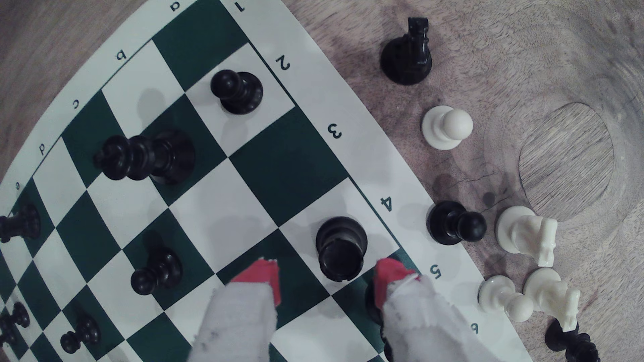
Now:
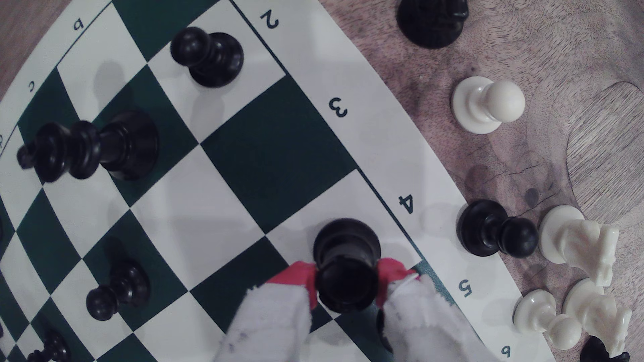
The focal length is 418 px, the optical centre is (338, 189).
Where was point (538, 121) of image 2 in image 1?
[493, 139]
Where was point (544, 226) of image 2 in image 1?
[500, 222]
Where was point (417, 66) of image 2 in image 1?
[395, 99]
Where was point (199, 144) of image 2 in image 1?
[228, 157]
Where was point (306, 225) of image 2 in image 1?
[310, 221]
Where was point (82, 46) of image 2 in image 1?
[125, 74]
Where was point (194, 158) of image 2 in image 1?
[223, 168]
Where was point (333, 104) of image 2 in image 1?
[331, 128]
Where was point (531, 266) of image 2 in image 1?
[491, 256]
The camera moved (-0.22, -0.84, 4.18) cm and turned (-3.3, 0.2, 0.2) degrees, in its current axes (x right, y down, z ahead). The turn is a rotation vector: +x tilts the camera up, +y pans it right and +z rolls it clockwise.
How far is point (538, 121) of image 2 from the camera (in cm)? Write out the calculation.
Match in image 1: (493, 139)
Lens distortion: too large to triangulate
Estimated depth ≈ 12.7 cm
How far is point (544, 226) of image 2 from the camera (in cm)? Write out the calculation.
Match in image 1: (500, 222)
Lens distortion: too large to triangulate
Estimated depth ≈ 12.9 cm
